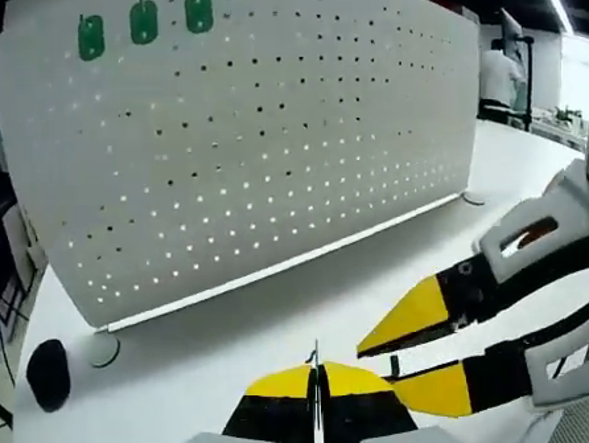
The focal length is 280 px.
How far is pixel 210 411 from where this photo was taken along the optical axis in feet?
0.65

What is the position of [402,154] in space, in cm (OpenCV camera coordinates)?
(16.0, -10.3, 39.1)

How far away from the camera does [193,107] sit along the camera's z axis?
0.781 ft

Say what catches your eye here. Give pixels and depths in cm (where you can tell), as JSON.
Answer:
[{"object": "white table", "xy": [218, 332], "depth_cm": 28.3}, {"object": "hook", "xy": [314, 359]}]

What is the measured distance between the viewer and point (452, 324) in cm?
8.9

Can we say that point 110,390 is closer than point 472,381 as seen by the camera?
No

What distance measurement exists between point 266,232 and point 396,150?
223 mm

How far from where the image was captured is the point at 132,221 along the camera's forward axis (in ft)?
0.83

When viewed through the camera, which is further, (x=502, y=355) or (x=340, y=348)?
(x=340, y=348)

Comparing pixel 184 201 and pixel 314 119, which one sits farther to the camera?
pixel 314 119

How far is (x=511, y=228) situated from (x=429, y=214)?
410 millimetres

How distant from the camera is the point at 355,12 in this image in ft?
0.86

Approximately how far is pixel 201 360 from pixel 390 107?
15.14 inches

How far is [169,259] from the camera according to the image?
0.948 ft

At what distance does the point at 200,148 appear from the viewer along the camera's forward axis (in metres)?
0.26

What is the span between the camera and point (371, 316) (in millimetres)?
285

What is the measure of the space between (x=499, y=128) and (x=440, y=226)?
1.45 metres

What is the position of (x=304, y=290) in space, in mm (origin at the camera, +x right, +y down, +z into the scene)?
(12, 83, 333)
